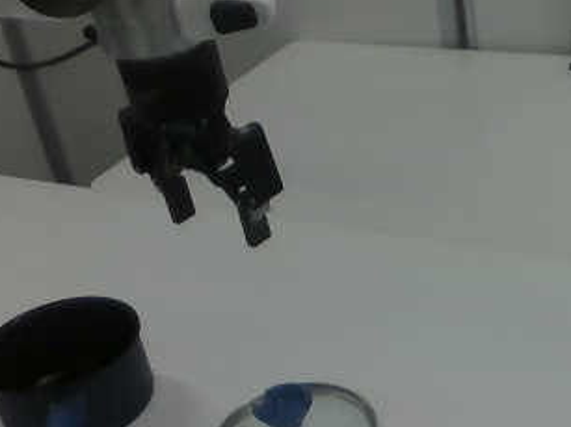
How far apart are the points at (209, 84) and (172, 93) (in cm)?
2.9
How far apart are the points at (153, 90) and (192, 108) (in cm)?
3.1
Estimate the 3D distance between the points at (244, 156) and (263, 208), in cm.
5.9
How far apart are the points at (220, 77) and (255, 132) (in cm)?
5.1
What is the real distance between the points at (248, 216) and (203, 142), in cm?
6.7
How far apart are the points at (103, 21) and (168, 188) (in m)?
0.174
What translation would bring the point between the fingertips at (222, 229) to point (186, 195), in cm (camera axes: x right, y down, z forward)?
-3.3, -2.9, 1.9
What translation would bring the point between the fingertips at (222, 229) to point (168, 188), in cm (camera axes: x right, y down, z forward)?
-4.5, -3.4, 0.1
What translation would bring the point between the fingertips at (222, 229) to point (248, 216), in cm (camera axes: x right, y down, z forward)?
2.9, -0.7, -4.8
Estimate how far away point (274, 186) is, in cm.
86.9
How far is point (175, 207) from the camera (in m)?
0.948
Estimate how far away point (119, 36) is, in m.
0.800
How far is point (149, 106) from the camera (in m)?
0.836
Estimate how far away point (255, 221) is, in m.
0.887
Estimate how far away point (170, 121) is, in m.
0.840
